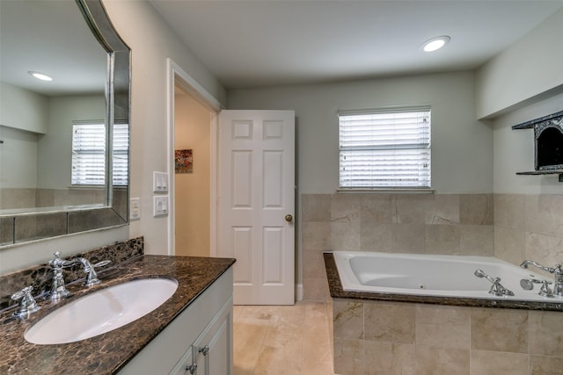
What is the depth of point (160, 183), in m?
1.438
